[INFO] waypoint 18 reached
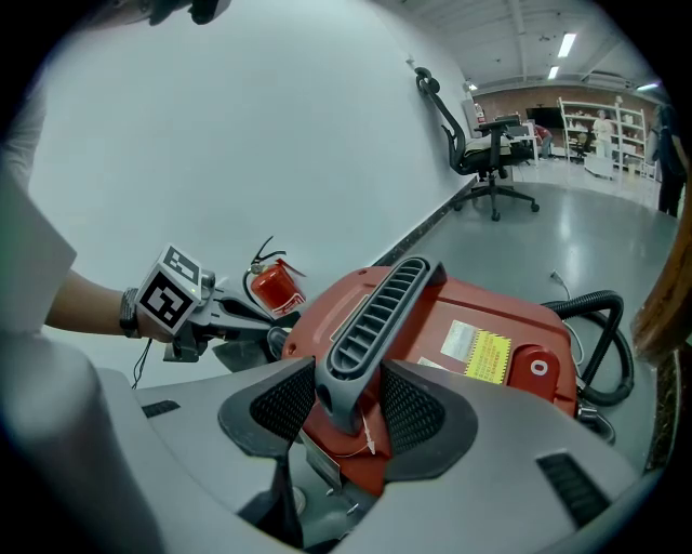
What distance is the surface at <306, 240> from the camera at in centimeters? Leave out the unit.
63.6

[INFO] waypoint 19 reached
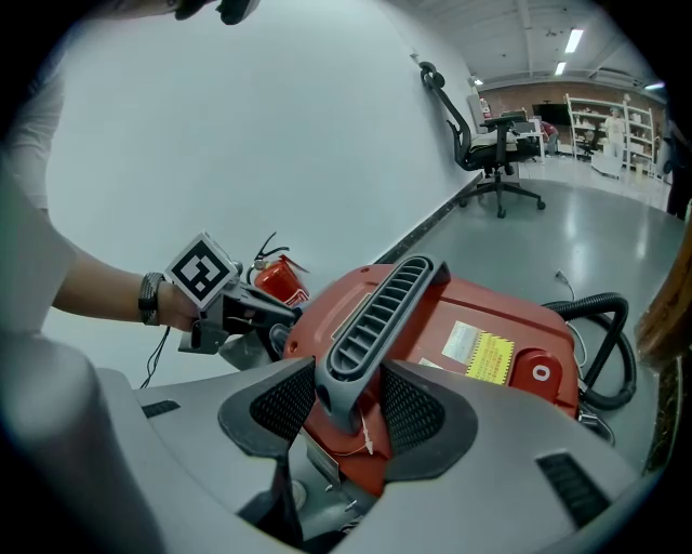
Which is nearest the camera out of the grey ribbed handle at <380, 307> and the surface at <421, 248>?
grey ribbed handle at <380, 307>

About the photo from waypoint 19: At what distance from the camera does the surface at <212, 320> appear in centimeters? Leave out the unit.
16.5

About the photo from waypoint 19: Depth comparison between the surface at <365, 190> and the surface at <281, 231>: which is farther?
surface at <365, 190>

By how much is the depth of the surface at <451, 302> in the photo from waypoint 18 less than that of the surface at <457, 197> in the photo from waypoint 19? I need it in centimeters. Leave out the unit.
106.3

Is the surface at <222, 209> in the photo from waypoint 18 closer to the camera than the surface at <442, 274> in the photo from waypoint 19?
No

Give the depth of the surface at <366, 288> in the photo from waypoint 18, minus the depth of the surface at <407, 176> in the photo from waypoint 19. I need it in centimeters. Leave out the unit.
-64.5

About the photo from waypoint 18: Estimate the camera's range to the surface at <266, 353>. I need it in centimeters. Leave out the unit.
24.0

